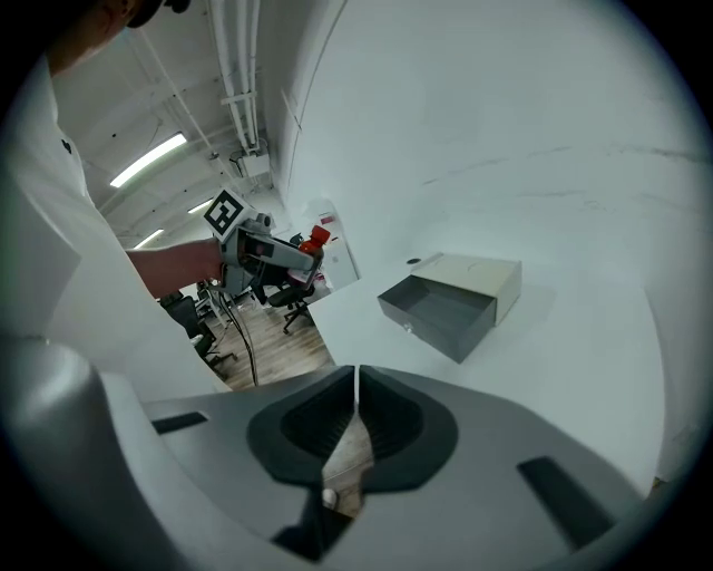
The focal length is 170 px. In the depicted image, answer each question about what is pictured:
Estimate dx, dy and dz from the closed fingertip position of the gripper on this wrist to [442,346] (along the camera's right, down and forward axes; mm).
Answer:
(136, 40, 124)

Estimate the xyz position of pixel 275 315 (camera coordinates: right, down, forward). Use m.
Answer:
(-1.281, 0.481, 2.479)

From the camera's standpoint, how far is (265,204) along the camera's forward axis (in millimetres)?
3985

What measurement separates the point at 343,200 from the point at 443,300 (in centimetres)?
109.9

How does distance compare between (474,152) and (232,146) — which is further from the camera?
(232,146)

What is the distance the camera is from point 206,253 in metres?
0.202

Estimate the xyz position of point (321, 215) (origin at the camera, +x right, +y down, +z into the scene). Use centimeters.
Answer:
(-31.0, -59.6, 138.5)

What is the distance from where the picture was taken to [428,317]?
32.9 centimetres

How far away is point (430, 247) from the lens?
26.96 inches

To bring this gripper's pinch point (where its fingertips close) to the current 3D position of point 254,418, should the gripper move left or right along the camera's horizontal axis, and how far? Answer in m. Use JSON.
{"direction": "left", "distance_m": 0.029}

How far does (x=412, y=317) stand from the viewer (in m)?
0.273

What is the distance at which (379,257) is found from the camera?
3.624 feet

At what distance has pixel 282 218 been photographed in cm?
425.2

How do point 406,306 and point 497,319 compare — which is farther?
point 406,306

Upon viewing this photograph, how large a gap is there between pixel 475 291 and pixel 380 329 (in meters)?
0.202

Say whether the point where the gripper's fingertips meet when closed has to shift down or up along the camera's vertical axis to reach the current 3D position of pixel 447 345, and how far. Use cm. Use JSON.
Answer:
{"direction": "down", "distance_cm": 3.4}

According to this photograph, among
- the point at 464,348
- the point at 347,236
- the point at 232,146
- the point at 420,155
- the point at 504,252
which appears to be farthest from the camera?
the point at 232,146

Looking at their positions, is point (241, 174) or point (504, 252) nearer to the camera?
point (504, 252)

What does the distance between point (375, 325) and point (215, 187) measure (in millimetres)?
4546

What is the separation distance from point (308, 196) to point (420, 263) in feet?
6.386

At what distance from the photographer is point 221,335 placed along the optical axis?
2.414m

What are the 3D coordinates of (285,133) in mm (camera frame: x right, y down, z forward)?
(-866, -1833, 1544)

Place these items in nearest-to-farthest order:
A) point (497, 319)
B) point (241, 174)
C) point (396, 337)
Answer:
point (497, 319), point (396, 337), point (241, 174)

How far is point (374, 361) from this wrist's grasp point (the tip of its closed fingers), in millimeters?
195

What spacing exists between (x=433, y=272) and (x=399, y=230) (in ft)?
1.689

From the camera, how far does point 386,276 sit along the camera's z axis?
24.42 inches

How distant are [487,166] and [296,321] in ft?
7.272
